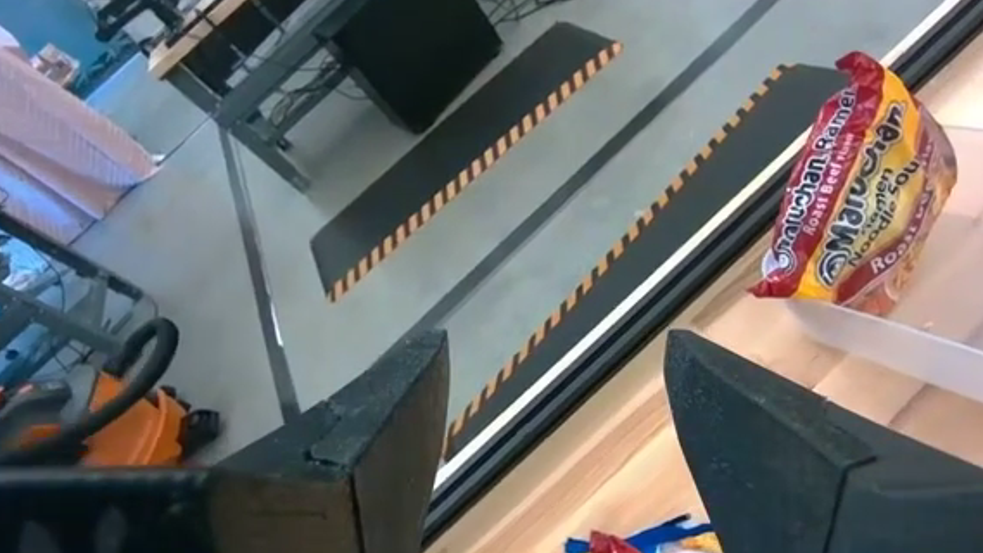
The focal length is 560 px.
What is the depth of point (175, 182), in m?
3.925
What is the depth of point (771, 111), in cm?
150.9
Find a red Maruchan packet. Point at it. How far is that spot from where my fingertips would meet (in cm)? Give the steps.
Where the fingertips would meet: pixel (559, 353), depth ≈ 11.0 cm
Red Maruchan packet: pixel (873, 175), depth ≈ 27.6 cm
Ahead = object depth - fingertip depth = 27.6 - 11.0 = 16.6 cm
Right of the fingertips ≈ 17.2 cm
Down from the fingertips ≈ -5.9 cm
Distance = sqrt(ahead^2 + right^2 + down^2) = sqrt(16.6^2 + 17.2^2 + (-5.9)^2) = 24.6 cm
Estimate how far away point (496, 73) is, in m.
2.449
